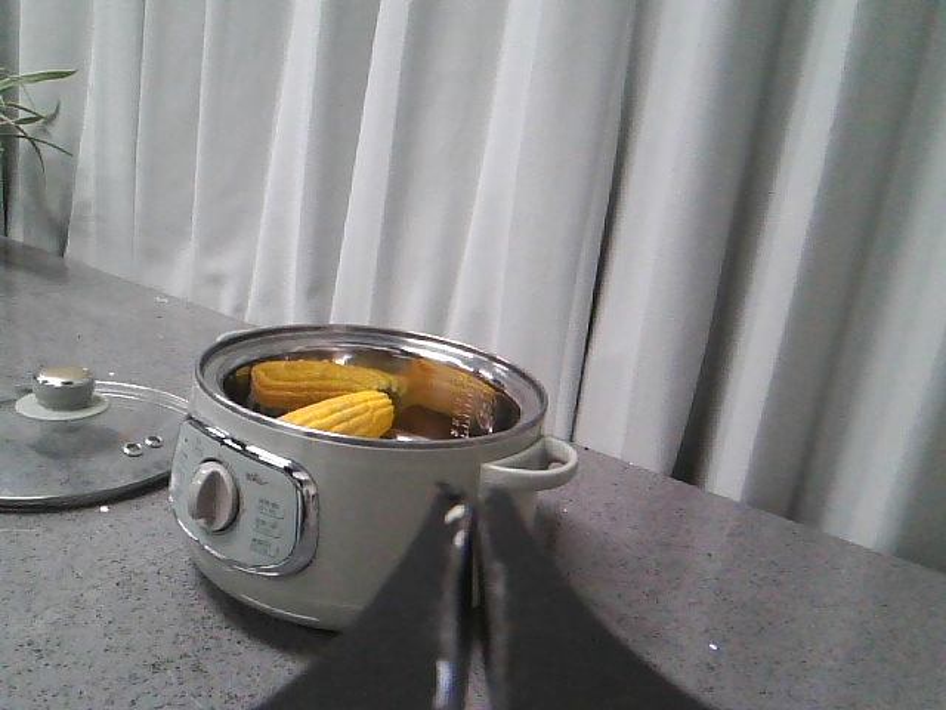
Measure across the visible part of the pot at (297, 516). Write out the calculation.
Real size ≈ 25.9 cm
Edge pixels: (187, 536), (499, 359)
Apparent size = √((499 - 187)² + (536 - 359)²) = 359 px
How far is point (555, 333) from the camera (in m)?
0.801
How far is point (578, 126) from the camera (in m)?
0.746
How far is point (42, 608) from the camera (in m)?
0.423
